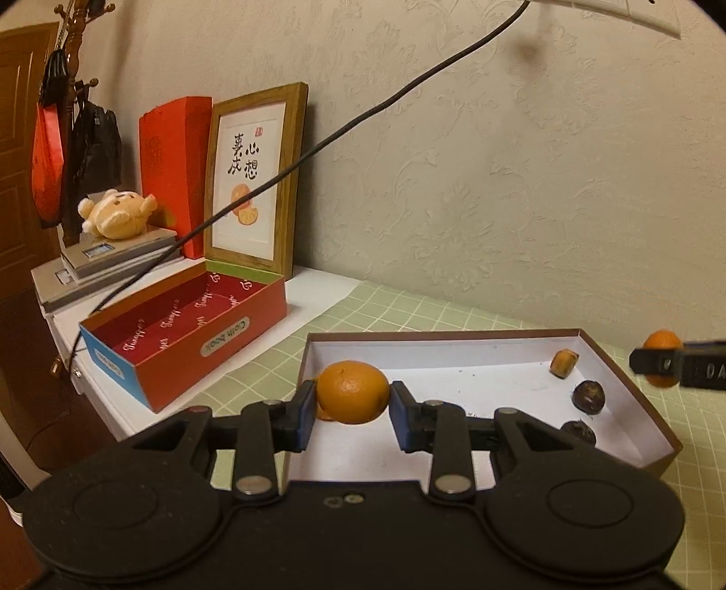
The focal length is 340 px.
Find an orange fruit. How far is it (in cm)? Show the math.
Pixel: (354, 392)
Edge pixels: (353, 360), (353, 424)
Span in the image = 424 − 360 = 64 px
Actual span ≈ 2.8 cm
Distance = focal length × actual span / span in the image = 340 × 2.8 / 64 = 14.9 cm
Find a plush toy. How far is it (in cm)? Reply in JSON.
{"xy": [119, 216], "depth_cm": 58.4}
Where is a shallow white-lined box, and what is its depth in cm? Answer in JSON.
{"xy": [482, 371], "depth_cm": 35.4}
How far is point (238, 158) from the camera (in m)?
0.578
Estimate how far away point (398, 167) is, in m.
0.492
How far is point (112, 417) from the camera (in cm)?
29.5
